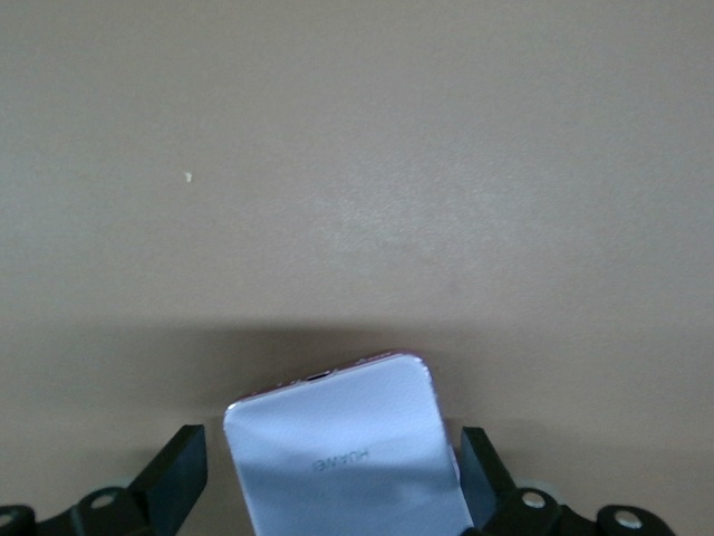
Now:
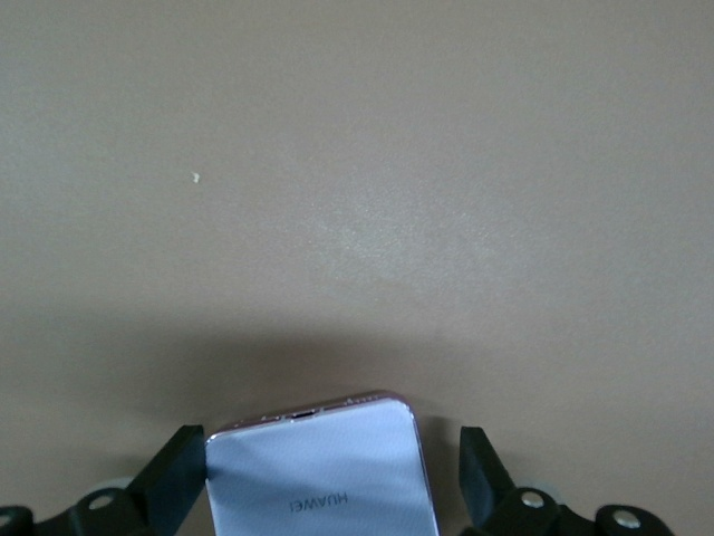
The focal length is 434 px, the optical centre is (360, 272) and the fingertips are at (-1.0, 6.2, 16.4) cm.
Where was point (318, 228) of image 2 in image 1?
[316, 204]
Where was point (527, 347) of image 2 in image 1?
[543, 286]
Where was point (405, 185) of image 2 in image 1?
[394, 147]
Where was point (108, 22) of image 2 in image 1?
[76, 41]
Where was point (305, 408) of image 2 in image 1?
[319, 371]
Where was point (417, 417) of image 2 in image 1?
[432, 369]
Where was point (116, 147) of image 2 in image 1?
[107, 161]
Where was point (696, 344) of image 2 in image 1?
out of view
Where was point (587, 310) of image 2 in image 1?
[599, 238]
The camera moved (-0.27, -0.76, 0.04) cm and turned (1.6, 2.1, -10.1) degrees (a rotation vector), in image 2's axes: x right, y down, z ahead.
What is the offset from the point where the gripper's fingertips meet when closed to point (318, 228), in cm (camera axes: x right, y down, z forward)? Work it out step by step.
Match in image 1: (316, 204)
Lens distortion: small
Without the rotation = (316, 204) rotated by (-1.6, -2.1, 10.1) degrees = (312, 208)
Parallax in y = 208 - 228 = -20 px
Pixels from centre = 208 - 272 = -64 px
Depth = (focal length * move down - pixels from centre * move ahead) / parallax = (434 * (-0.76) - (-64) * 0.04) / (-20) = (-329.84 - (-2.56)) / (-20) = -327.28 / (-20) = 16.4 cm
Right of the camera = (x - centre x) * depth / focal length = (318 - 360) * 16.4 / 434 = -1.6 cm
Down from the camera = (y - centre y) * depth / focal length = (228 - 272) * 16.4 / 434 = -1.7 cm
From the fingertips = (right, down, depth) - fingertips = (-1.6, -1.7, 16.4) - (-1.0, 6.2, 16.4) = (-0.6, -7.9, 0.0) cm
Would closing now pinch that exact spot? no
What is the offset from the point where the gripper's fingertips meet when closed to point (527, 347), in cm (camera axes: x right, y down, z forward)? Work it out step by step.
Match in image 1: (543, 286)
Lens distortion: small
Without the rotation = (543, 286) rotated by (-1.6, -2.1, 10.1) degrees = (519, 328)
Parallax in y = 328 - 347 = -19 px
Pixels from centre = 328 - 272 = 56 px
Depth = (focal length * move down - pixels from centre * move ahead) / parallax = (434 * (-0.76) - 56 * 0.04) / (-19) = (-329.84 - 2.24) / (-19) = -332.08 / (-19) = 17.5 cm
Right of the camera = (x - centre x) * depth / focal length = (527 - 360) * 17.5 / 434 = 6.7 cm
Down from the camera = (y - centre y) * depth / focal length = (347 - 272) * 17.5 / 434 = 3.0 cm
From the fingertips = (right, down, depth) - fingertips = (6.7, 3.0, 17.5) - (-1.0, 6.2, 16.4) = (7.7, -3.2, 1.1) cm
Would closing now pinch that exact spot? no
